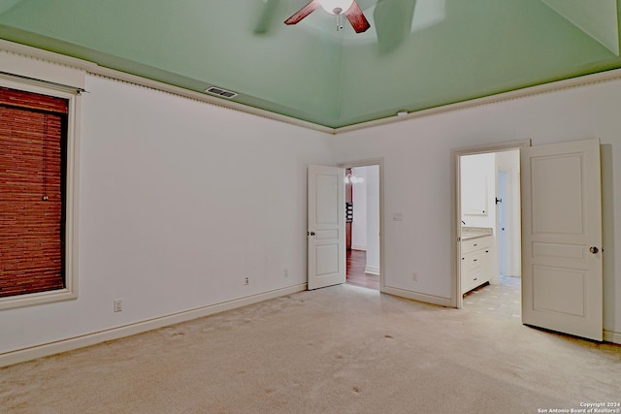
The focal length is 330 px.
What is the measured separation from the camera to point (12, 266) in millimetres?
2791

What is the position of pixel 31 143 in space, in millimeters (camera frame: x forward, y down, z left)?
(2902, -572, 2490)

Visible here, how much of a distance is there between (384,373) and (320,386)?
547 millimetres

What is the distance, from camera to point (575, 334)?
10.8 feet

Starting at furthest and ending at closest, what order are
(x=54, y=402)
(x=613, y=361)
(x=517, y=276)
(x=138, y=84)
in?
(x=517, y=276)
(x=138, y=84)
(x=613, y=361)
(x=54, y=402)

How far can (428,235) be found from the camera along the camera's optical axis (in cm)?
455

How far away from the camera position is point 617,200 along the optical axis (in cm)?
318

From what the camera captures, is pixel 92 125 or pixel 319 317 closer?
pixel 92 125

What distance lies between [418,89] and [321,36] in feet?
4.48

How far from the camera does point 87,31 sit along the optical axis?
9.00 feet

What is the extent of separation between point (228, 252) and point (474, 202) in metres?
4.37

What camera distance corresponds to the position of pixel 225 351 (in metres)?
3.01

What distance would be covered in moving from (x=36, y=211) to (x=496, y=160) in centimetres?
634

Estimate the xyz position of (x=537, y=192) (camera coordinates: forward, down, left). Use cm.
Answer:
(355, -16, -247)

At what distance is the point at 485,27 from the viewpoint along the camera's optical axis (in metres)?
3.30

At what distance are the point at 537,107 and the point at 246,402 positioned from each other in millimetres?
4143

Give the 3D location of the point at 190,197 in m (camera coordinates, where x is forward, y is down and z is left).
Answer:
(3.89, -0.12, 1.43)

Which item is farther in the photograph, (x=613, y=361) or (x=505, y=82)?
(x=505, y=82)

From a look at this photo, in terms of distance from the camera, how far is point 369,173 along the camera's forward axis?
22.0 ft

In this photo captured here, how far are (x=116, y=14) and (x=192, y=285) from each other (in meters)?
2.82

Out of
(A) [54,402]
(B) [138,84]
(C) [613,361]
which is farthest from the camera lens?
(B) [138,84]

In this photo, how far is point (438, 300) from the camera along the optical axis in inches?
174

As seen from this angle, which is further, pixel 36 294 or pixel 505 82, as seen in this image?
pixel 505 82
